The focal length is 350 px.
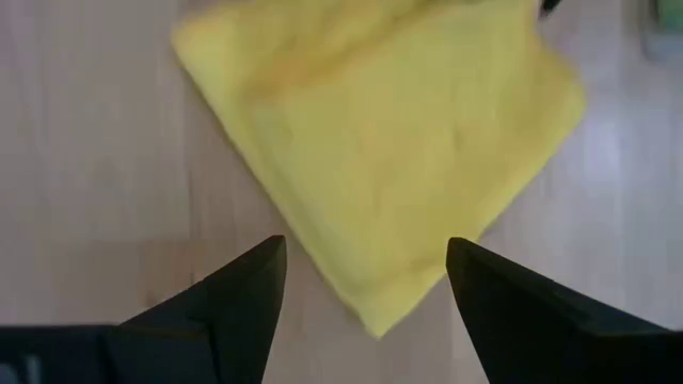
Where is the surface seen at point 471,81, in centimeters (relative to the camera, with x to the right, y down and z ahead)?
(8.0, -6.7, 21.1)

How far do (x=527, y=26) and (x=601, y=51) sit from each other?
0.102 meters

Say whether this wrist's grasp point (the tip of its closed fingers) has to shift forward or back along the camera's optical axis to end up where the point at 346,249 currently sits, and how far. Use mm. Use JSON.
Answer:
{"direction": "forward", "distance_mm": 65}

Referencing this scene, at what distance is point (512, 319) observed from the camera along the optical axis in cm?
7.4

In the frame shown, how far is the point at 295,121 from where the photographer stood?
160 millimetres

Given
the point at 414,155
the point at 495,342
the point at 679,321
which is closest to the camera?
the point at 495,342

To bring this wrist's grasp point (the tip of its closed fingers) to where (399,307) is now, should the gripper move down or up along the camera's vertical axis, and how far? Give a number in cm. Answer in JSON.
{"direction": "down", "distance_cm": 4.5}

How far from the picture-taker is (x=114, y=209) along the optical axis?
138 millimetres

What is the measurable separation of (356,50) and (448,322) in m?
0.166

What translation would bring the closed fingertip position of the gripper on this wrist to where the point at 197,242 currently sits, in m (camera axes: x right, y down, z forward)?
(-0.073, 0.004, 0.042)

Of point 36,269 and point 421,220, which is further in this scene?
point 421,220

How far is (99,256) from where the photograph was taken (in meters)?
0.136

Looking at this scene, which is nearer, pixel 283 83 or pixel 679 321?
pixel 283 83

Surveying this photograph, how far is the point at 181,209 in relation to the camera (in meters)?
0.148

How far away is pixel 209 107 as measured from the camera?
6.03 inches

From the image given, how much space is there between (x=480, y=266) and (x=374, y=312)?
0.108 m

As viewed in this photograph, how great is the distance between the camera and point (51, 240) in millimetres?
129

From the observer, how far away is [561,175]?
0.258 metres

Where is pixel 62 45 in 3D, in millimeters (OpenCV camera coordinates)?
(-106, -56, 131)

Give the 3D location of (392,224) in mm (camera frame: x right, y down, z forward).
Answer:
(28, 18, 187)

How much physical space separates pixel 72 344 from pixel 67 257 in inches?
4.91

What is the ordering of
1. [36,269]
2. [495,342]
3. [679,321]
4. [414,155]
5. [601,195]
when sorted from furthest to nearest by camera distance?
[679,321] → [601,195] → [414,155] → [36,269] → [495,342]

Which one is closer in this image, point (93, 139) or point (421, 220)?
point (93, 139)

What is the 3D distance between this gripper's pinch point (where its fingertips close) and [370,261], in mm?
74

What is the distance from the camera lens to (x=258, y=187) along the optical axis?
0.163 meters

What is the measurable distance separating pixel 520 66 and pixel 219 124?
7.54 inches
